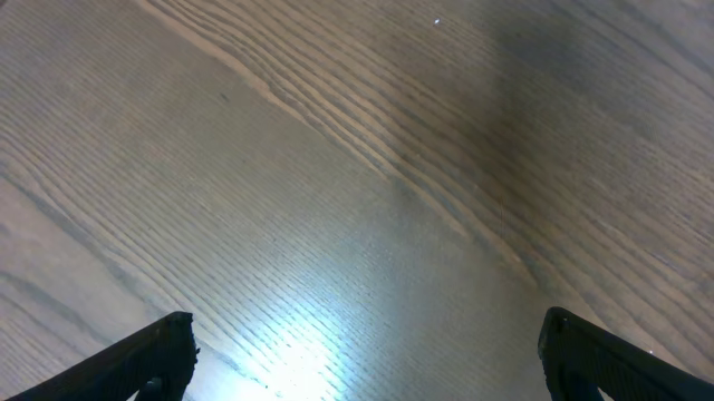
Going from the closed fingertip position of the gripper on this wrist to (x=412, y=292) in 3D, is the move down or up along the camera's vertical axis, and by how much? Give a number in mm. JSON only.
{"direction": "down", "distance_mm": 36}

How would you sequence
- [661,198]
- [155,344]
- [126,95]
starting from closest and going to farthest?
[155,344]
[661,198]
[126,95]

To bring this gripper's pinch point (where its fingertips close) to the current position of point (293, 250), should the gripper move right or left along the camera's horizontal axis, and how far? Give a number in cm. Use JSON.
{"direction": "left", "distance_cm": 5.0}

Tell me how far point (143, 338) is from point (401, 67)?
0.26 m

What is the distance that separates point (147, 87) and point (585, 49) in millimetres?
355

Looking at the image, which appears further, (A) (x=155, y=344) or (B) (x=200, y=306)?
(B) (x=200, y=306)

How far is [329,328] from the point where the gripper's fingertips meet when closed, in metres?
0.20

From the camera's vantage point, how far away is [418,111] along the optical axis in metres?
0.29

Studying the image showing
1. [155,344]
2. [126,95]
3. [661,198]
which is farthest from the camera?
[126,95]

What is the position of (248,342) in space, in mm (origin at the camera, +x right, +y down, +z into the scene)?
(-87, 111, 283)

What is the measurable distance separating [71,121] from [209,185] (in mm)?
133

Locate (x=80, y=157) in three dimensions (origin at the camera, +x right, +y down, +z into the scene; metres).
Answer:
(-0.233, -0.037, 0.299)

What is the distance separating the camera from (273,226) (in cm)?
28.7

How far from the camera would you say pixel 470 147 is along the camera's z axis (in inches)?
11.10

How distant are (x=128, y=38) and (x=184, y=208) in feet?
0.51

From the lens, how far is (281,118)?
11.49 inches

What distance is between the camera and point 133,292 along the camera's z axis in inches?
11.43

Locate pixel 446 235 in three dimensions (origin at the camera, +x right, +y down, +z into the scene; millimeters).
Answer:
(67, 26, 279)

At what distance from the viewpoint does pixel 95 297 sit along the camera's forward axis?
0.958 ft

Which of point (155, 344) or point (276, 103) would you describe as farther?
point (276, 103)

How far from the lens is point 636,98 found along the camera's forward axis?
0.910 ft

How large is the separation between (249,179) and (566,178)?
247mm

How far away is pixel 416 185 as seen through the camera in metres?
0.28

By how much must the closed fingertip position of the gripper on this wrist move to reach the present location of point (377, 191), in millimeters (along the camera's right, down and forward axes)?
(15, -42, 188)

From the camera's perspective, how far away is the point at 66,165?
11.81 inches

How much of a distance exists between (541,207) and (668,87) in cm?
13.6

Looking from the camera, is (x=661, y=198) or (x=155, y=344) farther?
(x=661, y=198)
